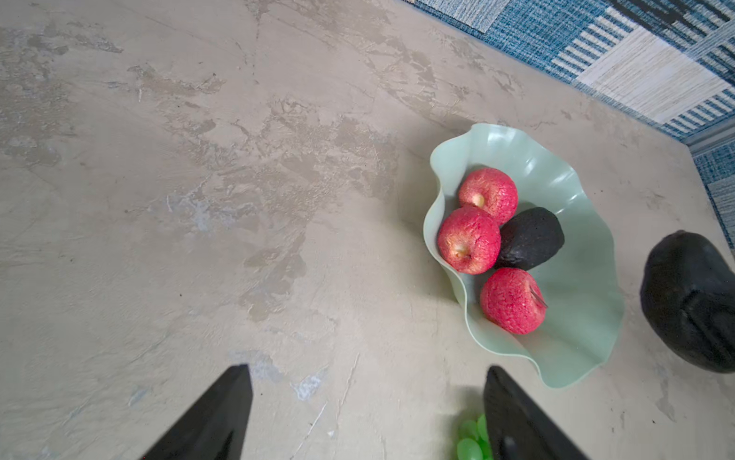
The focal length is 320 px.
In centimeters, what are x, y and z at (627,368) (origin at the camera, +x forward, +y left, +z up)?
(37.9, -30.1, -14.7)

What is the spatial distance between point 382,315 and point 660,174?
2.029 ft

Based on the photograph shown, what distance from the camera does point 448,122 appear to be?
394mm

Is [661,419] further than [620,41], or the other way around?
[620,41]

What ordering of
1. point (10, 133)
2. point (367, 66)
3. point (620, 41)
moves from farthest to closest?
point (620, 41), point (367, 66), point (10, 133)

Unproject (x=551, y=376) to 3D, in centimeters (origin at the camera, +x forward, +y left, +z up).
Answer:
(26.9, -15.1, -11.1)

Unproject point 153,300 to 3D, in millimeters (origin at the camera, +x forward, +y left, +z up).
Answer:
(221, 147, -45)

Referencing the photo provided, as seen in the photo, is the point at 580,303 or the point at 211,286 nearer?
the point at 211,286

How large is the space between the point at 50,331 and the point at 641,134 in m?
0.857

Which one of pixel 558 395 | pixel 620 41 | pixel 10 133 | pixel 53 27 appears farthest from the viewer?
pixel 620 41

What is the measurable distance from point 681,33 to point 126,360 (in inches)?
31.90

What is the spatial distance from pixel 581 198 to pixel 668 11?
37.4cm

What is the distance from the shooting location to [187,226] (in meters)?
0.243

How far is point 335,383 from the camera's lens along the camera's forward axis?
0.252m

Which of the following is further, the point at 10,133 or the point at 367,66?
the point at 367,66

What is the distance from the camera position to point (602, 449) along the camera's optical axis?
329 millimetres

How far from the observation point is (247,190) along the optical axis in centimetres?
26.9

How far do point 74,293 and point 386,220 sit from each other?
0.237m

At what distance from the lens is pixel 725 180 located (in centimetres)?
65.5

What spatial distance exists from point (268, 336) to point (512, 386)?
0.645 ft

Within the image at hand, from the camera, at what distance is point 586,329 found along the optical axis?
315 millimetres

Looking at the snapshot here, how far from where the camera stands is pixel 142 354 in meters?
0.210

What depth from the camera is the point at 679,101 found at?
605 mm
